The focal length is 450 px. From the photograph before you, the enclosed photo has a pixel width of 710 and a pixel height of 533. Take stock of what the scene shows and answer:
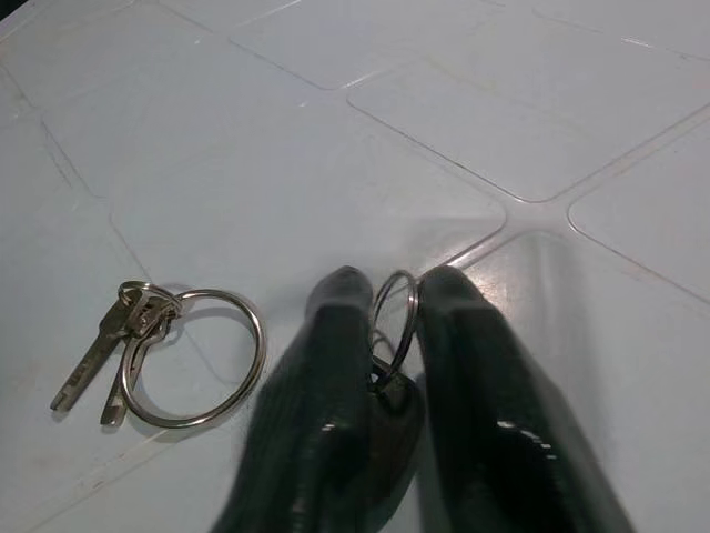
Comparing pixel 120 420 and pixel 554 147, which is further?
pixel 554 147

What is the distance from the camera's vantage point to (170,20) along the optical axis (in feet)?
0.992

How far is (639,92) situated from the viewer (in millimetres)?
168

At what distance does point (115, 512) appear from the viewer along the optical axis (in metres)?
0.100

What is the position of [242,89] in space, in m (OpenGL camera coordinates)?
(-0.054, 0.084, -0.221)

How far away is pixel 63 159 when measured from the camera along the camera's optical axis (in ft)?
0.682

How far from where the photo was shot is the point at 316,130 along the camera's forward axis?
18.7cm

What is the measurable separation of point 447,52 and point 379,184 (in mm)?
96

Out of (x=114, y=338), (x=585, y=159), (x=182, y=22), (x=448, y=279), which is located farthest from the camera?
(x=182, y=22)

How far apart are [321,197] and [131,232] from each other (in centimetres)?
7.0

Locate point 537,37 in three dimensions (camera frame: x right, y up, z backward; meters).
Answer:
(0.086, 0.103, -0.208)

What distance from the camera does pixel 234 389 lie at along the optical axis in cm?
11.4

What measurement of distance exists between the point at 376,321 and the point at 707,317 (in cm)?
8.0

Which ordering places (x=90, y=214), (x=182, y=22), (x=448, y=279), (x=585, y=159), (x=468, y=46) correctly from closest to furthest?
(x=448, y=279) → (x=585, y=159) → (x=90, y=214) → (x=468, y=46) → (x=182, y=22)

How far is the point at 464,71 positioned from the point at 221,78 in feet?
0.403

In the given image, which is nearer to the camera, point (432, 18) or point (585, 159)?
point (585, 159)

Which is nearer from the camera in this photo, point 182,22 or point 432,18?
point 432,18

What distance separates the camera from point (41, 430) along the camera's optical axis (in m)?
0.116

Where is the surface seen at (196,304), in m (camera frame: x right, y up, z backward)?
(-0.046, -0.013, -0.134)

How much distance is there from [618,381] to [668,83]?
13.0cm

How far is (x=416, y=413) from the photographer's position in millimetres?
97

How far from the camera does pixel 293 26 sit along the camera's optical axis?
0.857 ft

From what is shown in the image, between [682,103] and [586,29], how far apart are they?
0.221 feet
